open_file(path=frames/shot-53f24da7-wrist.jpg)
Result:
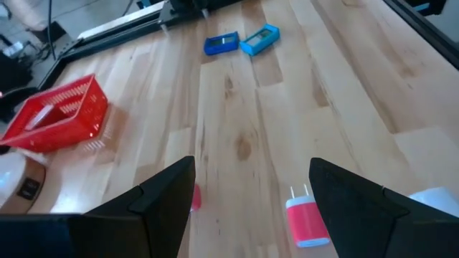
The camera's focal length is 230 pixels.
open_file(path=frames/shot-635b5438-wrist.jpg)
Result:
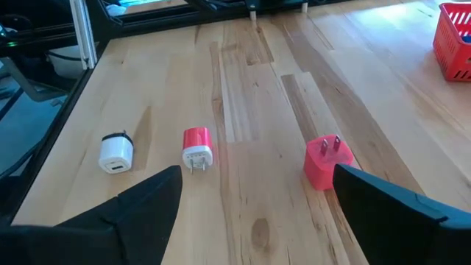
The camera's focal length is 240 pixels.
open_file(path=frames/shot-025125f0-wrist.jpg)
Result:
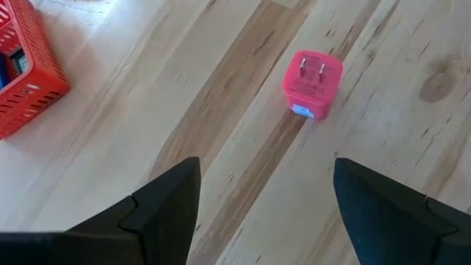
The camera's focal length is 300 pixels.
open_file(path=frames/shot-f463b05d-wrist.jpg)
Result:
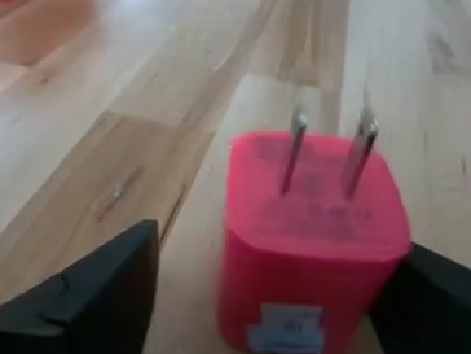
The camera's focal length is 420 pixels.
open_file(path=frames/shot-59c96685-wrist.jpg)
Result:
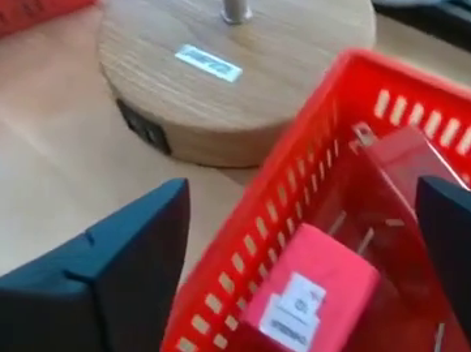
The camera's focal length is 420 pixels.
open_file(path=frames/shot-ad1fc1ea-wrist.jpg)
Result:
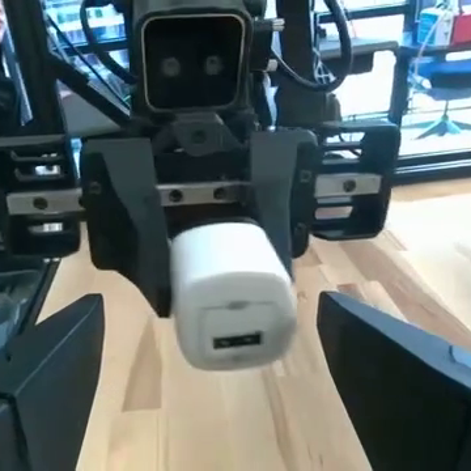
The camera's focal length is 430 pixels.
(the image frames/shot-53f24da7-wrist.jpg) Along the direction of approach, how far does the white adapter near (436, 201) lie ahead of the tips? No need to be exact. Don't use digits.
forty-three millimetres
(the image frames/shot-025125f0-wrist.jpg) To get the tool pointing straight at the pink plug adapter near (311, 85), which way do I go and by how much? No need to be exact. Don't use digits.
right: thirty-eight millimetres / up: eleven millimetres
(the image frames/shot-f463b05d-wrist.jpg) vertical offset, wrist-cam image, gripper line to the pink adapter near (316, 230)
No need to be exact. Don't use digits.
up: twenty-one millimetres
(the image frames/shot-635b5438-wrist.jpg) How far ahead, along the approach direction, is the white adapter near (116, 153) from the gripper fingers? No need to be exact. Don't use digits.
one hundred thirty-two millimetres
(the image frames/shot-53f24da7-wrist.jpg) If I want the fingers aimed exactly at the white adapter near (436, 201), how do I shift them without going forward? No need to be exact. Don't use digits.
right: one hundred thirty-nine millimetres / down: forty-nine millimetres
